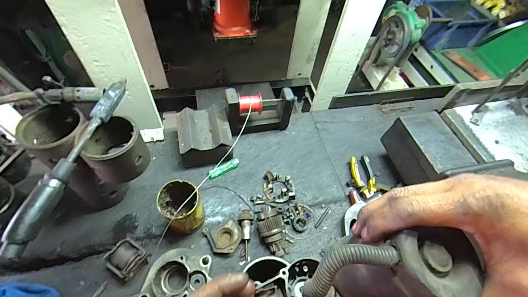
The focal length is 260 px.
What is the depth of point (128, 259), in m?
0.46
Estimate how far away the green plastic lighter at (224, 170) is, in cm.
62.7
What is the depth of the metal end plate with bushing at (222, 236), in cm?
53.4
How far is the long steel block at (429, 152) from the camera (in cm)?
58.3
